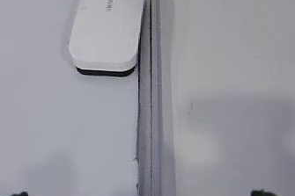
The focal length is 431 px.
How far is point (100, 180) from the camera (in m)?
0.33
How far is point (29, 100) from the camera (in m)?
0.37
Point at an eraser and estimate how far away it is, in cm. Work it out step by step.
Pixel: (111, 17)
Endpoints: (74, 18), (141, 27)
Span in the image = √((141 − 74)² + (27 − 18)²) = 68 px
True span ≈ 6.3 cm
Distance from the camera = focal length × true span ÷ span in the image = 431 × 6.3 ÷ 68 = 39.9 cm
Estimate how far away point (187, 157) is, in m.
0.34
